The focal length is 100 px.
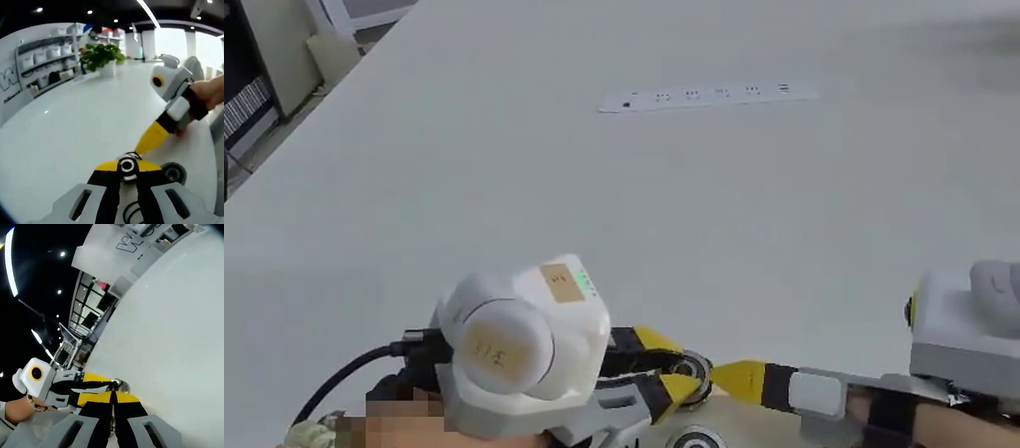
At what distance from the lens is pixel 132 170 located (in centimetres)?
8.9

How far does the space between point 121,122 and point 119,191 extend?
15.5 cm

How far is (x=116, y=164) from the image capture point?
0.091 m

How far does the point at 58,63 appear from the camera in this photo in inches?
87.39

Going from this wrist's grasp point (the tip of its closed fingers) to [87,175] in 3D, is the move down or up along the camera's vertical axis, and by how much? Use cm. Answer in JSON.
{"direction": "down", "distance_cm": 3.6}

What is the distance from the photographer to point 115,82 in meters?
0.555

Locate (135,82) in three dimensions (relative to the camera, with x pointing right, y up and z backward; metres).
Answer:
(0.121, 0.154, -0.496)

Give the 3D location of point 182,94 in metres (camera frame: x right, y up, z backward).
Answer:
(0.108, 0.028, -0.124)

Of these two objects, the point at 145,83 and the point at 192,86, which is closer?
the point at 192,86

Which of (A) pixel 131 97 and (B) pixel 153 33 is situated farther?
(B) pixel 153 33

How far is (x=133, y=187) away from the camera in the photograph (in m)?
0.101

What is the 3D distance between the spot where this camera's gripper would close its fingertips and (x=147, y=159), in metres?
0.043

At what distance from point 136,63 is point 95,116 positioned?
1713 mm

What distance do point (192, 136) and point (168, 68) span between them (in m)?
0.141

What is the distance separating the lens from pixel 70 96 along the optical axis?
49.7cm

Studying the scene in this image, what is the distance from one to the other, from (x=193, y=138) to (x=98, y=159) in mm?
183

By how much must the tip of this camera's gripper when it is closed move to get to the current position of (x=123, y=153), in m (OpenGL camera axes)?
(-0.001, -0.008, -0.042)

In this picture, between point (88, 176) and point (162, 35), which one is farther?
point (162, 35)

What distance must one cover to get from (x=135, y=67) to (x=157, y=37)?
14.508ft

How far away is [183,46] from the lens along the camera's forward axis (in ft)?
9.878

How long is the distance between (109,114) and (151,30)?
5530 mm

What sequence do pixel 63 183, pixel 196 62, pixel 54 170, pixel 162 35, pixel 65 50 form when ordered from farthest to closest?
1. pixel 162 35
2. pixel 65 50
3. pixel 196 62
4. pixel 54 170
5. pixel 63 183

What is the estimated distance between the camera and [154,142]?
11.3 centimetres

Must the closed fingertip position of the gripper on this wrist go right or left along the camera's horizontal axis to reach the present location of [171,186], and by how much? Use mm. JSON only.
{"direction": "right", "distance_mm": 23}

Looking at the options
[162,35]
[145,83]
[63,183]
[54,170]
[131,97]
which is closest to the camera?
[63,183]

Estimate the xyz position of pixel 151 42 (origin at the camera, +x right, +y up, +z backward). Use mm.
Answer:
(1830, 3519, -3808)

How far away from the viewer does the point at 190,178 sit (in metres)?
0.082
